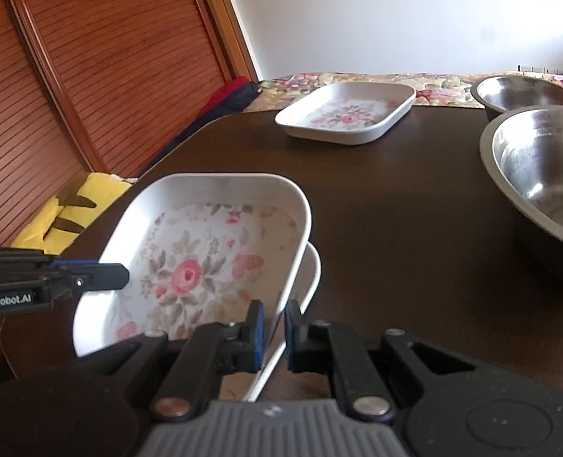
Question: Tell me the distance from the camera to the point at (436, 262).
Answer: 0.194 meters.

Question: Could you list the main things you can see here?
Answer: There are white floral trays, shiny metal bowls, black gripper parts, a dark brown table, a floral cloth and some yellow and black material.

Question: Depth estimate for the point at (525, 323), please.
Answer: 0.142 meters.

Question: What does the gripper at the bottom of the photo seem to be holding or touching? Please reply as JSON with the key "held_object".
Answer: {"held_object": "white tray with a floral pattern"}

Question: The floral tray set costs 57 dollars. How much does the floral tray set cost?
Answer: The floral tray set costs 57 dollars.

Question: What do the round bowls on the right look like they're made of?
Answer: They look like they are made of shiny metal, perhaps stainless steel.

Question: How far is the smaller bowl at pixel (523, 95) from where the picture was taken?
Answer: 0.272 meters.

